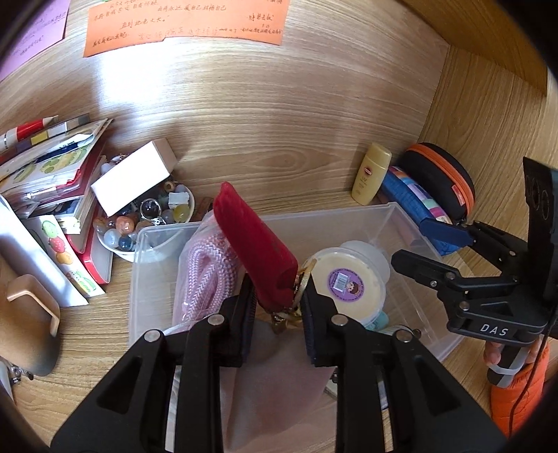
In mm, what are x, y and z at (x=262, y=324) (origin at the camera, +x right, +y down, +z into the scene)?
(-8, 50, 99)

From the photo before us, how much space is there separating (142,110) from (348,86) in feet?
0.82

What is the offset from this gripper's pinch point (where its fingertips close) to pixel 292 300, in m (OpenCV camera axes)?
(0.007, 0.001, -0.034)

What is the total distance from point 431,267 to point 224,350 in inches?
5.34

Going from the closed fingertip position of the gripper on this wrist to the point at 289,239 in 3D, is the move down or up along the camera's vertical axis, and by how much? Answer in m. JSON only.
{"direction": "up", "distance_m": 0.022}

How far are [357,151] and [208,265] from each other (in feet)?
1.00

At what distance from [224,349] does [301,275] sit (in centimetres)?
5.6

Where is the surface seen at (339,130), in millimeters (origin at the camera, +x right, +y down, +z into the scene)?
(87, -136, 278)

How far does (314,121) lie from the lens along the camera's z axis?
255 mm

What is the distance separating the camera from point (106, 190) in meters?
0.14

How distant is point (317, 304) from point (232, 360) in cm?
4.3

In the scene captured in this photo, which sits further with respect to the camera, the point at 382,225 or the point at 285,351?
the point at 382,225

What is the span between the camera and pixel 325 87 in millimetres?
224

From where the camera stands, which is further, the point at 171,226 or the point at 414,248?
the point at 414,248

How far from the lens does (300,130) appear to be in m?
0.26

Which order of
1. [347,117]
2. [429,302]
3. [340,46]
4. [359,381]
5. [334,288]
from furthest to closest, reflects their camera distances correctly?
[347,117] → [429,302] → [340,46] → [334,288] → [359,381]

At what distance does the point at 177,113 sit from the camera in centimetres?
18.4

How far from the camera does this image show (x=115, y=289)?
16.7 cm

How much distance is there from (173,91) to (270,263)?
0.20 meters

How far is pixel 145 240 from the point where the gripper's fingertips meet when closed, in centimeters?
10.3

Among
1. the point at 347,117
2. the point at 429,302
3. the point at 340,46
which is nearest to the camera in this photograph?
the point at 340,46

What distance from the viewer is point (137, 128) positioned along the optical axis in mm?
174

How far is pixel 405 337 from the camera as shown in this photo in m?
0.06

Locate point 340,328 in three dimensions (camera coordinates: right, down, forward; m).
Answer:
(0.023, 0.038, 0.070)

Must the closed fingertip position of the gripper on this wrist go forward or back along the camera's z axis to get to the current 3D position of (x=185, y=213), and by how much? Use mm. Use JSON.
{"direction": "forward", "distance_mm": 57}

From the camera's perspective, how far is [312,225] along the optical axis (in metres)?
0.19
